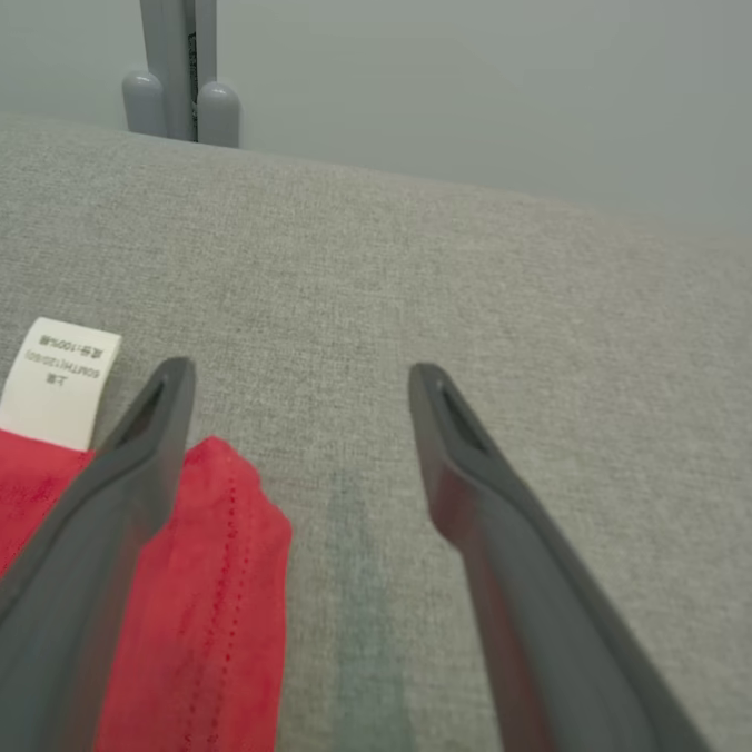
**Question:** Teleop here, how wide is the label at (58,383) so I can set the jaws? Report lengths in cm. Reply in plain English.
**Answer:** Measured across, the label at (58,383) comes to 2.4 centimetres.

**Question:** Find the distance between the label at (58,383) and the camera. Report lengths in cm. Reply in plain English.
**Answer:** Seen from the camera, the label at (58,383) lies at a depth of 13.8 centimetres.

**Question:** I'd like to know the distance between the grey post at (175,52) and the label at (58,383). Report lengths in cm. Reply in plain English.
**Answer:** The distance separating the grey post at (175,52) and the label at (58,383) is roughly 43.6 centimetres.

**Question:** At what distance from the camera does the grey post at (175,52) appear? Report lengths in cm. Reply in plain English.
**Answer:** From the viewpoint of this photo, the grey post at (175,52) is 47.7 centimetres away.

